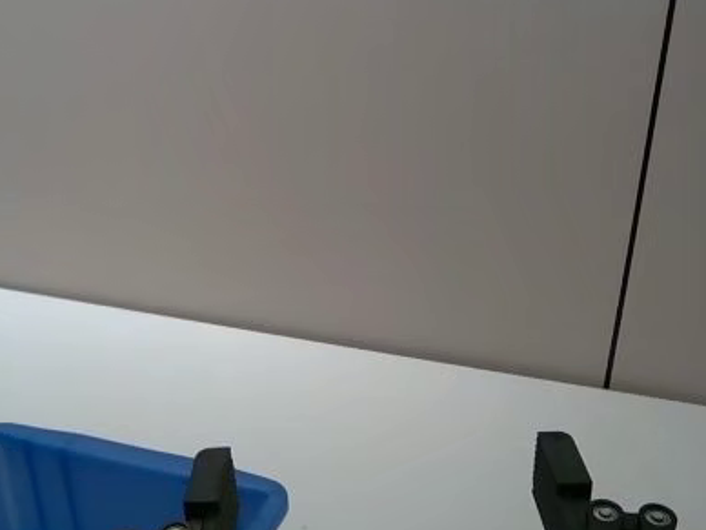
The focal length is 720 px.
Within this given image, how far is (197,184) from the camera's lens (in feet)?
2.04

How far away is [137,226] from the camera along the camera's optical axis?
0.66m

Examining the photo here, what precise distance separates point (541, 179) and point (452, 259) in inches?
3.76

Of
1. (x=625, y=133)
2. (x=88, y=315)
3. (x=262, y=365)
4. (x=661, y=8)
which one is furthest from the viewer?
(x=88, y=315)

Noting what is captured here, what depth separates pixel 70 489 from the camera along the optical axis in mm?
383

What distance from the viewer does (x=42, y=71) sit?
2.053 feet

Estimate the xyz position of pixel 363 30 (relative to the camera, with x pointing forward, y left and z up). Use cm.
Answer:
(53.4, -0.8, 17.4)

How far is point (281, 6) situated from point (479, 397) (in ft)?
1.10

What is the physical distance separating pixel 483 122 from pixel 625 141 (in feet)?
0.33

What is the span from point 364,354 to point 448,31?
268 millimetres

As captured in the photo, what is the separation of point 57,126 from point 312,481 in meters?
0.40

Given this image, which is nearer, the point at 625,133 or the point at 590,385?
the point at 625,133

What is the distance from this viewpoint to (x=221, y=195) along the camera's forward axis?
24.39 inches

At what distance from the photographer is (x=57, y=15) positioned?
603 millimetres

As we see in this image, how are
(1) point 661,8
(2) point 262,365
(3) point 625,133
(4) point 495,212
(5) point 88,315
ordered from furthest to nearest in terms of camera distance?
(5) point 88,315 → (2) point 262,365 → (4) point 495,212 → (3) point 625,133 → (1) point 661,8

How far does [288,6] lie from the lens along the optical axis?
21.48 inches

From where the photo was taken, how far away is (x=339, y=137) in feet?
1.87

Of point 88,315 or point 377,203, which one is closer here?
point 377,203

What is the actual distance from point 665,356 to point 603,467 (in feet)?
0.40

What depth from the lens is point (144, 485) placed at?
364 mm

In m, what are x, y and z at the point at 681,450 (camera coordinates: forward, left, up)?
(0.495, -0.231, -0.131)

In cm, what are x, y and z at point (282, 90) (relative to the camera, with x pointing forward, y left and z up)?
(57.0, 5.5, 13.8)
